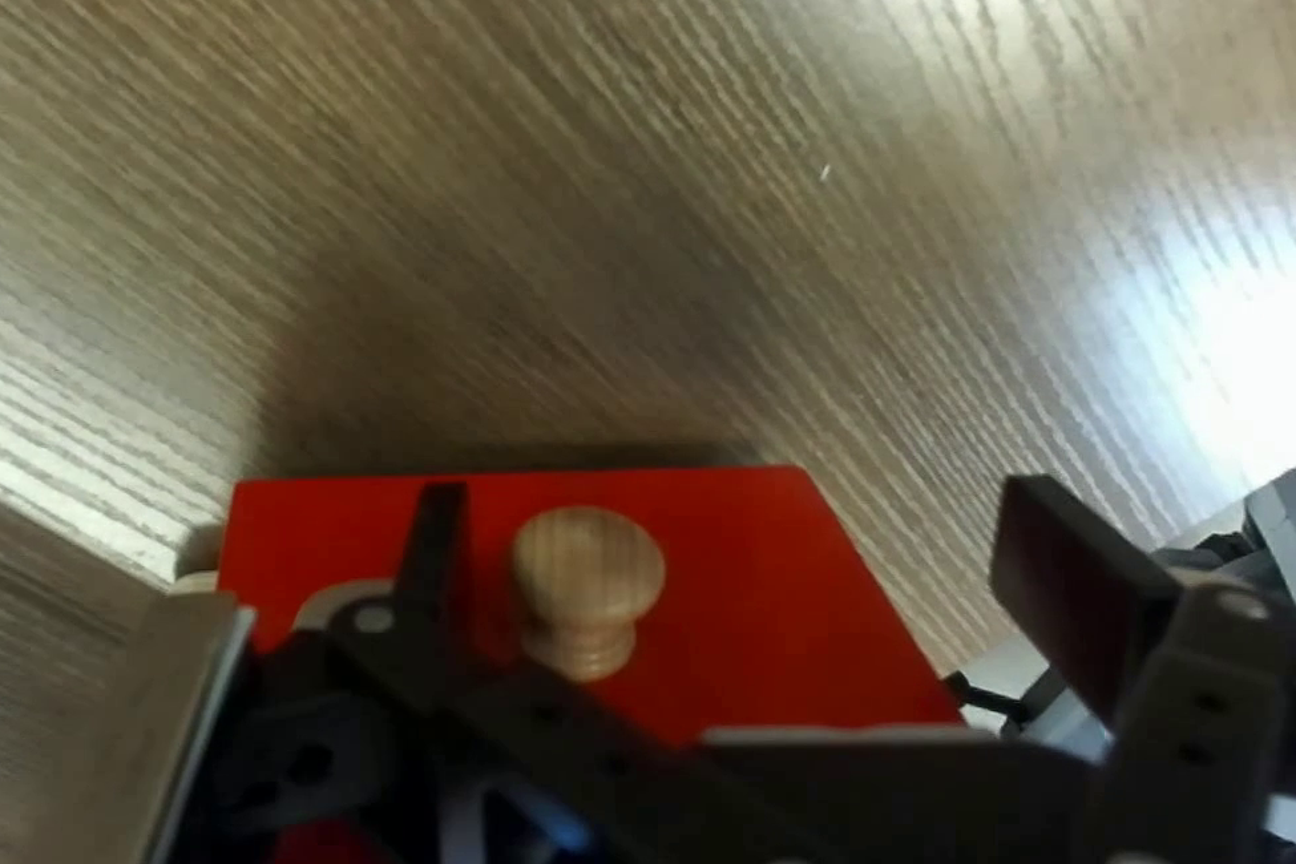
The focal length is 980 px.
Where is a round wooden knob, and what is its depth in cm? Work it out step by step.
Location: (590, 568)
Endpoints: (511, 555), (641, 618)
Size in the image = √((641 − 511)² + (618 − 555)²) = 144 px
Real size ≈ 2.4 cm
Distance = focal length × real size / size in the image = 980 × 2.4 / 144 = 16.3 cm
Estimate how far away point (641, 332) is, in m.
0.196
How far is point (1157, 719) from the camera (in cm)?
9.3
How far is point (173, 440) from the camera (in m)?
0.193
